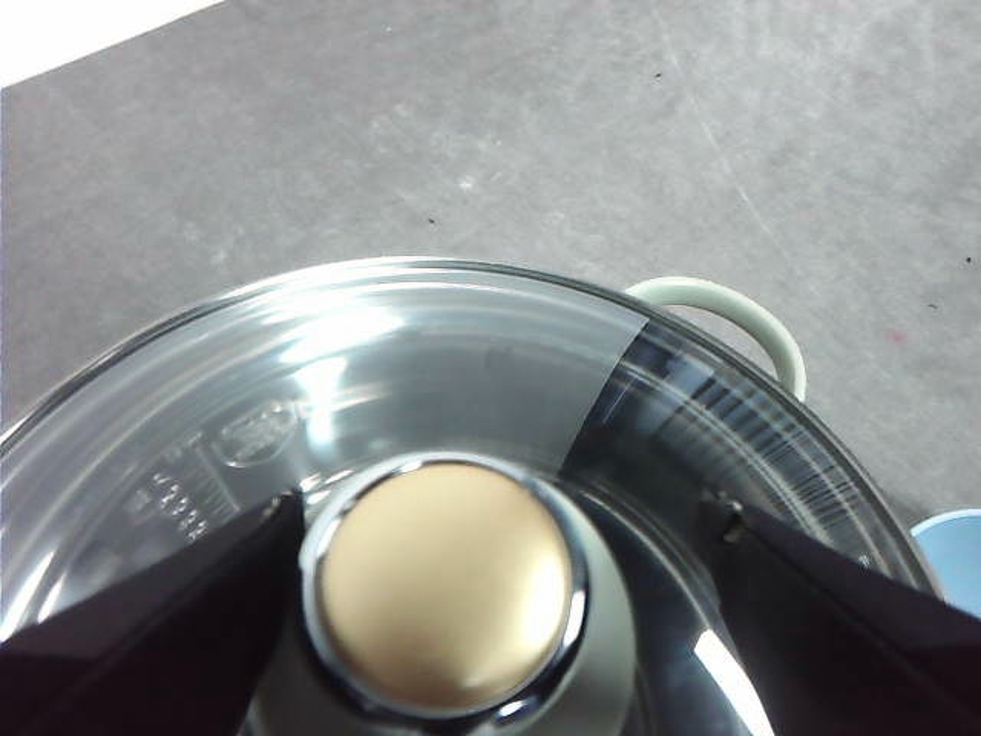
Q1. Check whether the lid at <311, 376> sits less than 49 mm away from the jaw tips. Yes or no?
A1. no

